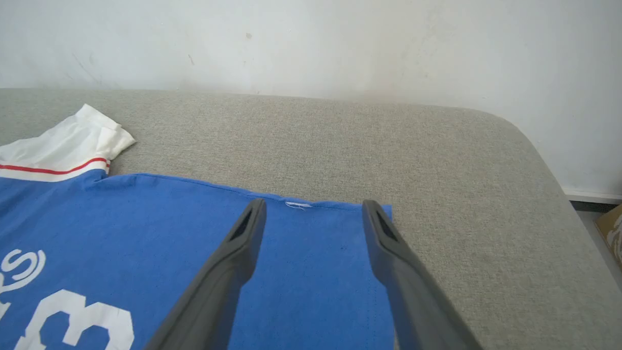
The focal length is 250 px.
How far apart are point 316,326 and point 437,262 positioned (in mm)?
114

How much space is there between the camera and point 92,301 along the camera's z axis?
179 millimetres

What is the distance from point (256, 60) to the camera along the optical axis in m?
0.481

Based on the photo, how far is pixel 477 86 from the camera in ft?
1.465

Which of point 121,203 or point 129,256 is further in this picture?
point 121,203

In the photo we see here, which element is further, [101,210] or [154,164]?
[154,164]

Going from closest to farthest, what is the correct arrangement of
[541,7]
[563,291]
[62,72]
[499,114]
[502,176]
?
[563,291], [502,176], [541,7], [499,114], [62,72]

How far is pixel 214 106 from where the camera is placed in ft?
1.238

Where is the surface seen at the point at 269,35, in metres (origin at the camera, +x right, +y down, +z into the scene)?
(-0.071, -0.236, 0.445)

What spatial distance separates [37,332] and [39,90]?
1.563 ft

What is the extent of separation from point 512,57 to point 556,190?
25.2cm

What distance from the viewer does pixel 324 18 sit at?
16.29 inches

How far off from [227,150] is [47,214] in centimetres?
17.9

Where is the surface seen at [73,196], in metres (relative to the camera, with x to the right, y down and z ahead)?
(-0.238, 0.021, 0.247)

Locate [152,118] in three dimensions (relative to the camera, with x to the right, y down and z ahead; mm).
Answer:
(-216, -76, 349)

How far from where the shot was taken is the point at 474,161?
0.289 meters

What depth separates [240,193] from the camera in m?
0.248

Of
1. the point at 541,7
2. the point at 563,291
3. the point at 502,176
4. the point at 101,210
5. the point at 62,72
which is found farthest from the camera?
the point at 62,72

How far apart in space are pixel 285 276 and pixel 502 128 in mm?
357

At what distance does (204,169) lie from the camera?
0.896 feet

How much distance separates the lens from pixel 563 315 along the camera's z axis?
179mm

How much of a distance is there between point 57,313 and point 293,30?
1.504 ft
